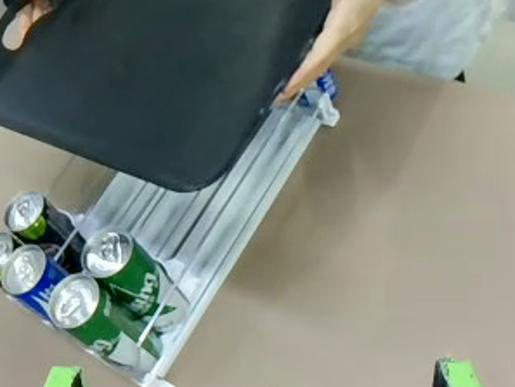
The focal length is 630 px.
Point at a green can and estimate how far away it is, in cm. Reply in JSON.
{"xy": [113, 257], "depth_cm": 53.8}
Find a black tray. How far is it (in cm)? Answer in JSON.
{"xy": [163, 51], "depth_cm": 61.0}
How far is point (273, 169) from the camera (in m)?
0.719
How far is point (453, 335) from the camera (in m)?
0.557
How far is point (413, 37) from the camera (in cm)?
83.3
